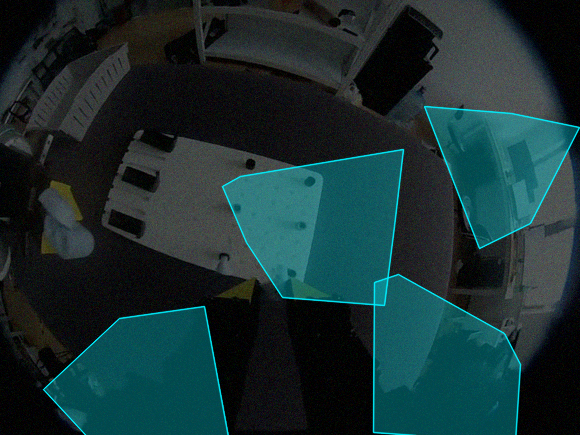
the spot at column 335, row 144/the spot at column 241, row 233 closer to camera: the spot at column 241, row 233
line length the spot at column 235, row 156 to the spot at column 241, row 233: 4in
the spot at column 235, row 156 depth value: 10in
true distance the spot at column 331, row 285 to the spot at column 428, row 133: 85in
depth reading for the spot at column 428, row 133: 57in
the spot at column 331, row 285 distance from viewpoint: 9in
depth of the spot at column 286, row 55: 44in
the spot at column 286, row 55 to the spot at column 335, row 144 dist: 54in
